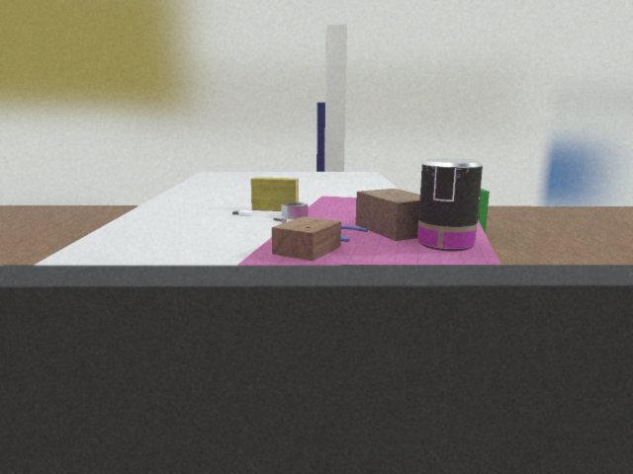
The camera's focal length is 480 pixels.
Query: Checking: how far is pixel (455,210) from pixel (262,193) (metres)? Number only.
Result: 0.373
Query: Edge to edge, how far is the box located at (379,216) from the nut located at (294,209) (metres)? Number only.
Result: 0.097
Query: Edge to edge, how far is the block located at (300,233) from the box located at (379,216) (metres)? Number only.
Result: 0.081
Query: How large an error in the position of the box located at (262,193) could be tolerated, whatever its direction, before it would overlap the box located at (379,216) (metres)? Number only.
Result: 0.143
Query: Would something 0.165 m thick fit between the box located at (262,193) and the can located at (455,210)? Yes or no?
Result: Yes.
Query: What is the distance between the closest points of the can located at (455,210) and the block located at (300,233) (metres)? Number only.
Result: 0.104
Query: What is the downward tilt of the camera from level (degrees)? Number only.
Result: 14
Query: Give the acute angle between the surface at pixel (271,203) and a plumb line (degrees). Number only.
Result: 0
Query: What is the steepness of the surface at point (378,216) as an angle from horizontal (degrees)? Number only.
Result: 90
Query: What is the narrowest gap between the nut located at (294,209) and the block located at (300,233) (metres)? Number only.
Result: 0.141
